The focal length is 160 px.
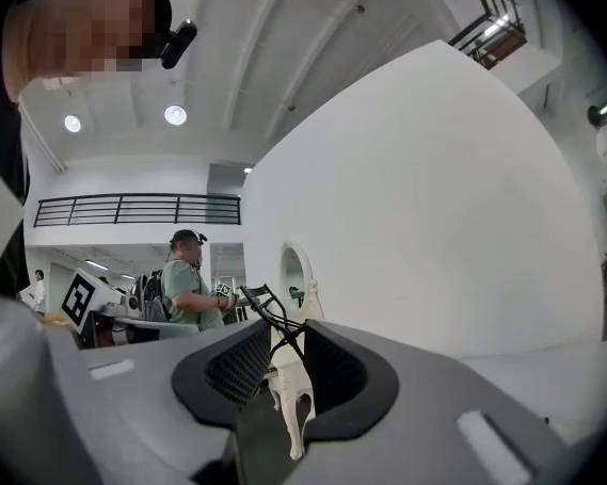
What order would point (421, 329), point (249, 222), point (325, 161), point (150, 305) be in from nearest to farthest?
point (421, 329), point (150, 305), point (325, 161), point (249, 222)

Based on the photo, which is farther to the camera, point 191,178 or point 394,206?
point 191,178

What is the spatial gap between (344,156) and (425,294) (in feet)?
2.791

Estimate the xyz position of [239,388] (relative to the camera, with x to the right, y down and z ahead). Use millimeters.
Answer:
(-34, 80, 65)

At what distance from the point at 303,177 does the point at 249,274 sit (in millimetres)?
2358

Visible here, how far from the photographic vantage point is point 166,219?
298.6 cm

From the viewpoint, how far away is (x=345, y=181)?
92.0 centimetres

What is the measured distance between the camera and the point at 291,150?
1.490m

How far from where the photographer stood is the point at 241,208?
377.5 centimetres

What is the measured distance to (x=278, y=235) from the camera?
1.762 m

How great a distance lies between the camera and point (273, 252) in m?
1.907

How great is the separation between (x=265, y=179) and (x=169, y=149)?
3.828m

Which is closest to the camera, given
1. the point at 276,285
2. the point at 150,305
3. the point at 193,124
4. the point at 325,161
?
the point at 150,305

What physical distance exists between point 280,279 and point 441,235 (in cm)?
139.8

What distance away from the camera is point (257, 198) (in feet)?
8.282

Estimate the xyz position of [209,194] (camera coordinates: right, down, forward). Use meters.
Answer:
(-2.428, -1.271, 3.728)

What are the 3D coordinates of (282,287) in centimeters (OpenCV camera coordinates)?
(-21.2, 45.2, 157.7)

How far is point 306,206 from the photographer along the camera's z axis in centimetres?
128.1

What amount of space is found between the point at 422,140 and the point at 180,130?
5.747 meters

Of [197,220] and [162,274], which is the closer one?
[162,274]

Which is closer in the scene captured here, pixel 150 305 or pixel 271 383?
pixel 150 305

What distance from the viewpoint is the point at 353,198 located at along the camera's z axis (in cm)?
87.3

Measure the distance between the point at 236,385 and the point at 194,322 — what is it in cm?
105.3
